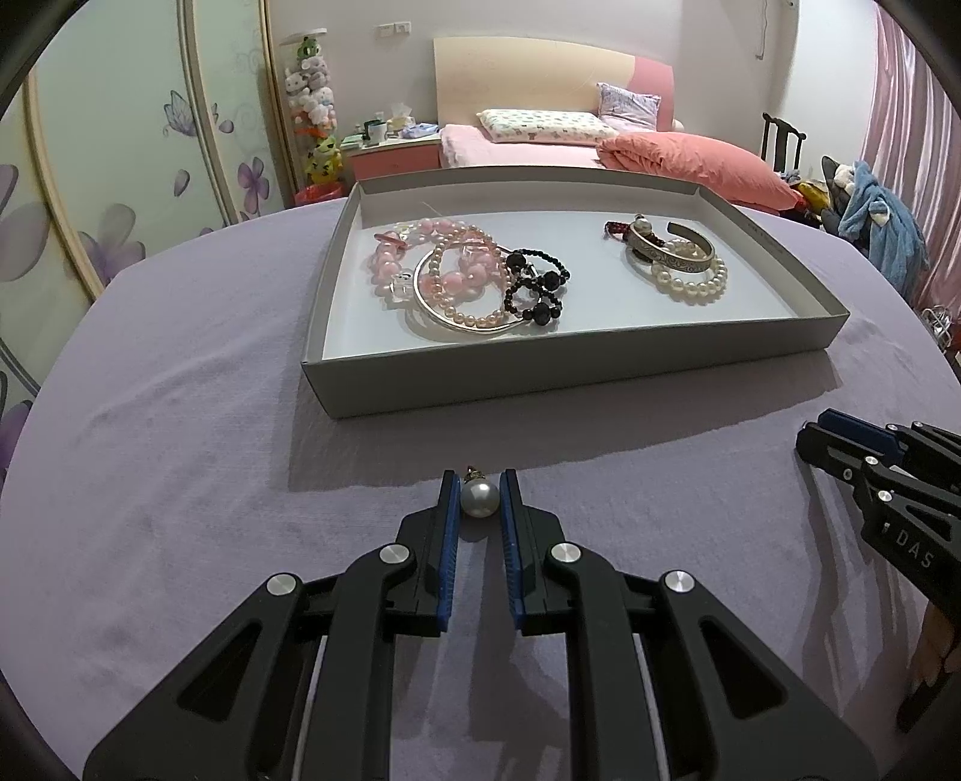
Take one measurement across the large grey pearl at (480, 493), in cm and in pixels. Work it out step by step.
True size ≈ 1.4 cm
Opposite edges: (480, 477), (480, 518)
Size in the image = 518 - 477 = 41 px
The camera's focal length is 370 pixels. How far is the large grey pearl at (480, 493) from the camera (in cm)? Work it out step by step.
Distance from the camera = focal length × true size / size in the image = 370 × 1.4 / 41 = 12.6 cm
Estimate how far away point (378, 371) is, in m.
0.128
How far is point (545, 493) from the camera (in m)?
0.127
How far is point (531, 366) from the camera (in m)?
0.139
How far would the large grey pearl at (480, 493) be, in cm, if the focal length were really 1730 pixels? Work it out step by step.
Distance from the camera = focal length × true size / size in the image = 1730 × 1.4 / 41 = 59.1 cm
